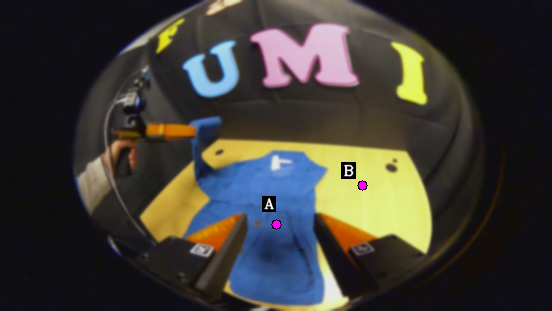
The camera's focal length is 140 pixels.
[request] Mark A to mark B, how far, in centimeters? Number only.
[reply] 31.3
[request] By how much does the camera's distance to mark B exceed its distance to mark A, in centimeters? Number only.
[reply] 6.4
